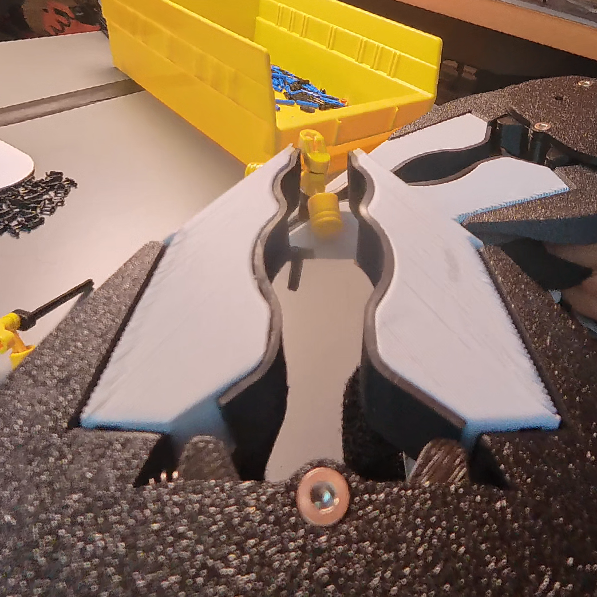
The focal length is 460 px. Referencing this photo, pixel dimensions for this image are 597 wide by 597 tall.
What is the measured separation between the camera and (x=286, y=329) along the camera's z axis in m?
0.255

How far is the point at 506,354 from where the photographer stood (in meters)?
0.074

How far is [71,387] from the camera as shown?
0.245ft

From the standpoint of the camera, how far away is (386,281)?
0.300 ft

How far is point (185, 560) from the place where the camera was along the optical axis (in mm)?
54

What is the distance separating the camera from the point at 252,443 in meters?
0.204

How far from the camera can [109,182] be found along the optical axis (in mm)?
323

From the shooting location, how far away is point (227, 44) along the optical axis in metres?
0.299
